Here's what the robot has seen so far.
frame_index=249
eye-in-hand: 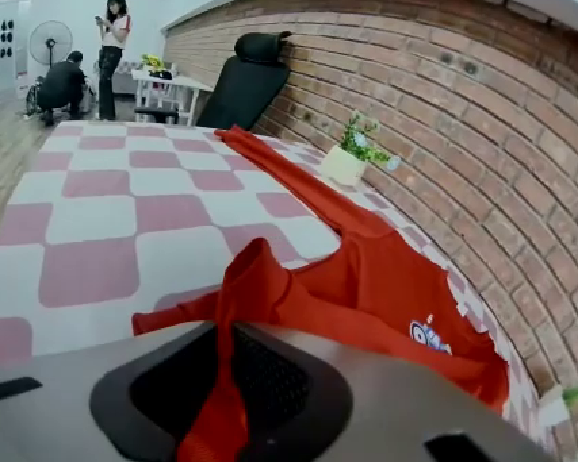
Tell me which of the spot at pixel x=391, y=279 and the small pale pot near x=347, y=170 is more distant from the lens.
The small pale pot near x=347, y=170.
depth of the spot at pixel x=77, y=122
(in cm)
24.7 centimeters.
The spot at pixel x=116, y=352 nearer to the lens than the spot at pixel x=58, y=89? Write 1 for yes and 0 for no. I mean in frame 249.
1
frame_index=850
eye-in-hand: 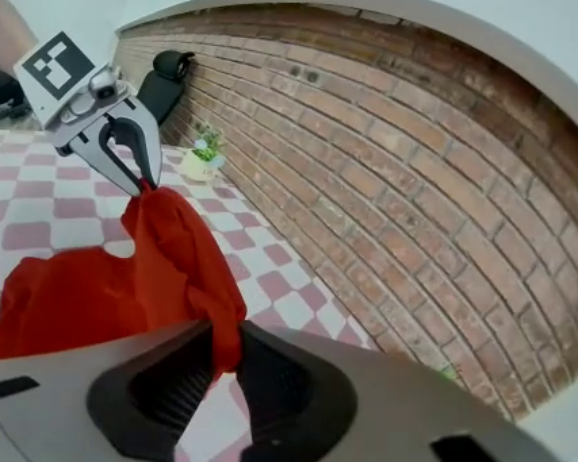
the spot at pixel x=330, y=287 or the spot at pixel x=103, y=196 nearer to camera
The spot at pixel x=103, y=196.
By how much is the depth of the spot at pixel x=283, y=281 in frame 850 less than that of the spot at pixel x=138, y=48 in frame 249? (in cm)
155.9 centimeters.
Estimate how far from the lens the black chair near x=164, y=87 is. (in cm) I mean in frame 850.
76.0 centimeters.
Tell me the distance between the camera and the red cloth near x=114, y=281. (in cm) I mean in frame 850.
22.0 centimeters.
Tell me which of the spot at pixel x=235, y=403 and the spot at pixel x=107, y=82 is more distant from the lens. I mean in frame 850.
The spot at pixel x=235, y=403.
